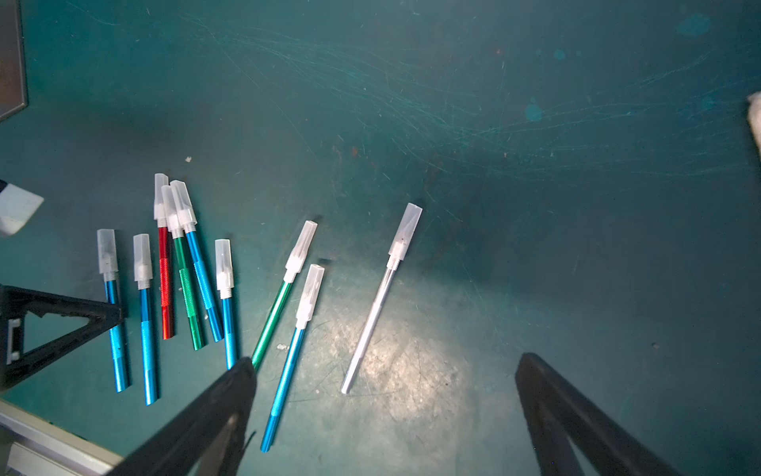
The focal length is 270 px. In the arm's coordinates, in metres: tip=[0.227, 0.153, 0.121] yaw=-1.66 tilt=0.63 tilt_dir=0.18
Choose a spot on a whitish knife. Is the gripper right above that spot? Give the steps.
Whitish knife: at (373, 317)
Going straight down, the gripper lands at: (409, 316)
Offset right in the picture ≈ -0.028 m
Offset up in the picture ≈ -0.001 m
Picture right, in the arm's axes = (cos(yaw), sin(yaw)) = (cos(-1.66), sin(-1.66)) = (-0.089, -0.996)
Picture up, in the arm's axes = (-sin(yaw), cos(yaw)) = (0.996, -0.089)
Move = offset right × picture right + offset up × picture up = -0.028 × (-0.089, -0.996) + (-0.001) × (0.996, -0.089) = (0.001, 0.028) m
New position = tip + move = (0.227, 0.153) + (0.001, 0.028) = (0.228, 0.181) m
Length of the move = √(0.001² + 0.028²) = 0.028 m
Lined up (within 0.02 m)? 0.028 ≥ 0.02, so no
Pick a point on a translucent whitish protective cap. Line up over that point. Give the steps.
Translucent whitish protective cap: at (143, 258)
Going straight down, the gripper lands at: (409, 316)
Offset right in the picture ≈ -0.247 m
Offset up in the picture ≈ 0.040 m
Picture right, in the arm's axes = (cos(yaw), sin(yaw)) = (cos(-1.66), sin(-1.66)) = (-0.089, -0.996)
Picture up, in the arm's axes = (-sin(yaw), cos(yaw)) = (0.996, -0.089)
Move = offset right × picture right + offset up × picture up = -0.247 × (-0.089, -0.996) + 0.040 × (0.996, -0.089) = (0.062, 0.242) m
New position = tip + move = (0.227, 0.153) + (0.062, 0.242) = (0.289, 0.395) m
Length of the move = √(0.062² + 0.242²) = 0.250 m
Lined up before moving (within 0.02 m)? 0.250 ≥ 0.02, so no
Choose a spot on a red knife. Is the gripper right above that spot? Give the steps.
Red knife: at (165, 289)
Going straight down, the gripper lands at: (409, 316)
Offset right in the picture ≈ -0.220 m
Offset up in the picture ≈ 0.013 m
Picture right, in the arm's axes = (cos(yaw), sin(yaw)) = (cos(-1.66), sin(-1.66)) = (-0.089, -0.996)
Picture up, in the arm's axes = (-sin(yaw), cos(yaw)) = (0.996, -0.089)
Move = offset right × picture right + offset up × picture up = -0.220 × (-0.089, -0.996) + 0.013 × (0.996, -0.089) = (0.033, 0.218) m
New position = tip + move = (0.227, 0.153) + (0.033, 0.218) = (0.260, 0.371) m
Length of the move = √(0.033² + 0.218²) = 0.220 m
Lined up (within 0.02 m)? 0.220 ≥ 0.02, so no
